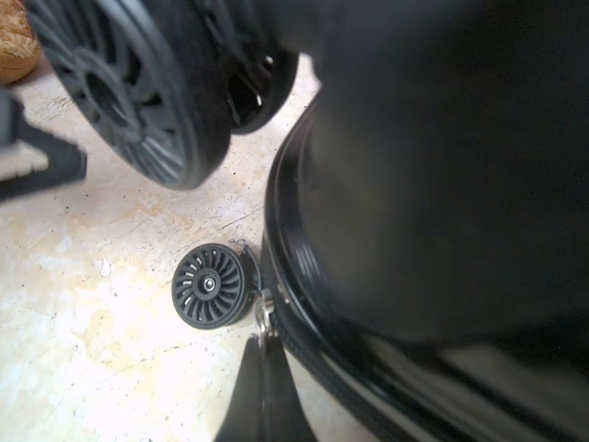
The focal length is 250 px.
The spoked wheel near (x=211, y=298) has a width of 0.051m.
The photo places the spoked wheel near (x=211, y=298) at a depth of 0.161m.
